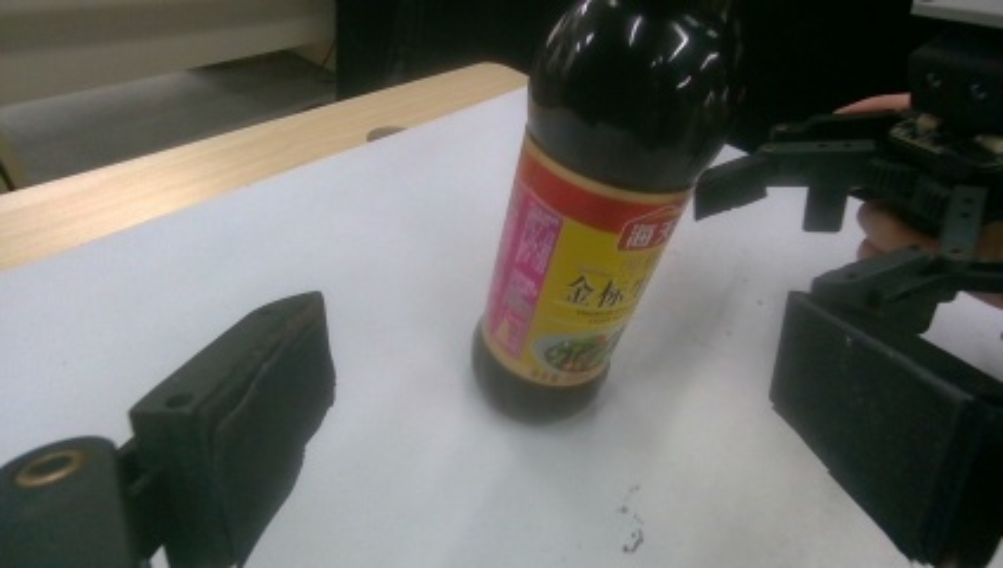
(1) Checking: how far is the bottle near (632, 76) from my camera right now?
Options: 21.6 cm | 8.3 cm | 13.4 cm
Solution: 13.4 cm
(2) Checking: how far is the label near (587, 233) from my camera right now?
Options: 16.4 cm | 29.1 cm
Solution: 16.4 cm
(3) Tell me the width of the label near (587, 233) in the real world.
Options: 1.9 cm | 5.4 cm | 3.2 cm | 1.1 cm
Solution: 5.4 cm
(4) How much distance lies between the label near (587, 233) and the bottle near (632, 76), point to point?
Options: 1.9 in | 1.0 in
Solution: 1.9 in
